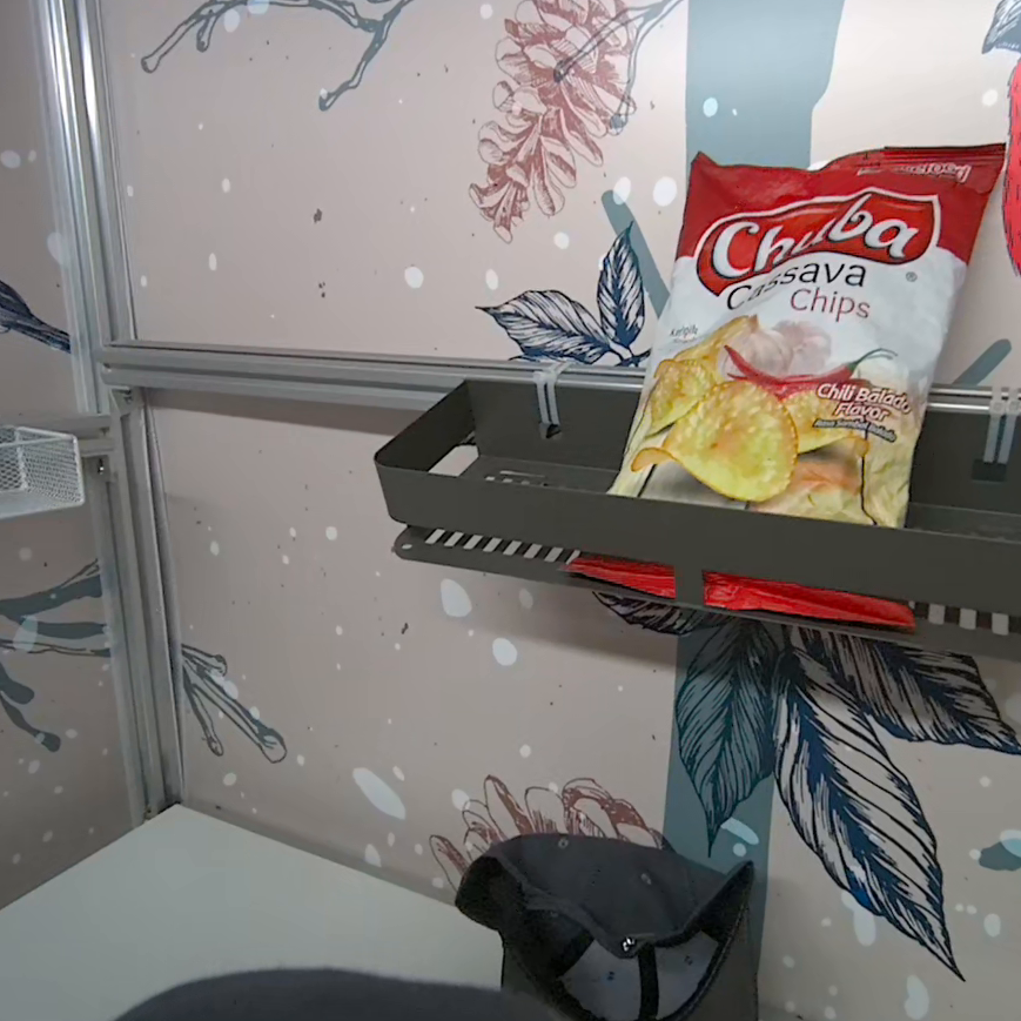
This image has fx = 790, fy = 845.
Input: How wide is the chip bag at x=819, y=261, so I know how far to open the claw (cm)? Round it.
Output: I'd say 16 centimeters.
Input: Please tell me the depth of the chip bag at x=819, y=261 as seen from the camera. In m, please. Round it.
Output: About 0.43 meters from the camera.
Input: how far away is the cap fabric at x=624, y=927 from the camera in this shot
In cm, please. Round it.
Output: It's about 58 centimeters away.
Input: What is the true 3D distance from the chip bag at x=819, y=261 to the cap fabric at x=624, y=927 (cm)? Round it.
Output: About 44 centimeters.
